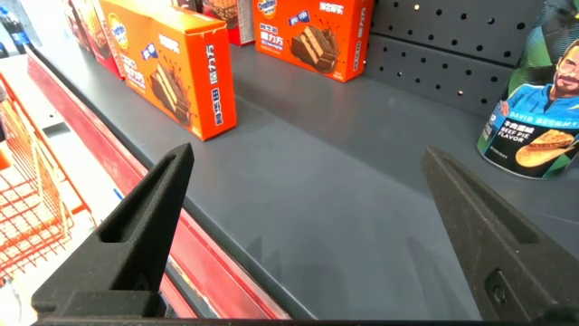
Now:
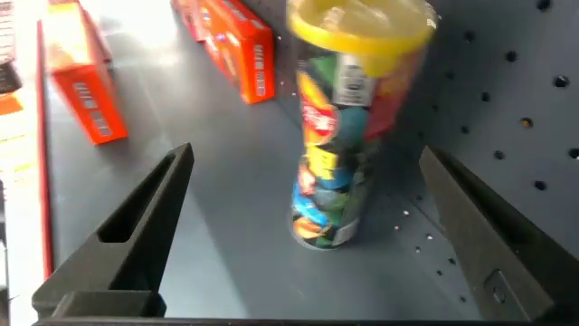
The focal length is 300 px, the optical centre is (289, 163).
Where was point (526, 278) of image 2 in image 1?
on the gripper
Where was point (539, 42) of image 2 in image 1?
out of view
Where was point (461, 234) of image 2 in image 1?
on the gripper
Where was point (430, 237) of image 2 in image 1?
out of view
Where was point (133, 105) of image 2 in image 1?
hidden
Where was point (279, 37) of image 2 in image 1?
out of view
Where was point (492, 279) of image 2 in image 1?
on the gripper
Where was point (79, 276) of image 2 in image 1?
on the gripper
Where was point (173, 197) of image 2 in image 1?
on the gripper
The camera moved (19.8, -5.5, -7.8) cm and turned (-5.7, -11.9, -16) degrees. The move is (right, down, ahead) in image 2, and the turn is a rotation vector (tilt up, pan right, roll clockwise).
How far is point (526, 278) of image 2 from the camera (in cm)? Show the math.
Same point in image 1: it moves with the camera, so can't triangulate
Depth by eye ≈ 6.8 cm
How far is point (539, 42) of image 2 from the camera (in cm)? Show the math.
Same point in image 1: out of view, so can't triangulate
Depth by eye ≈ 13.2 cm
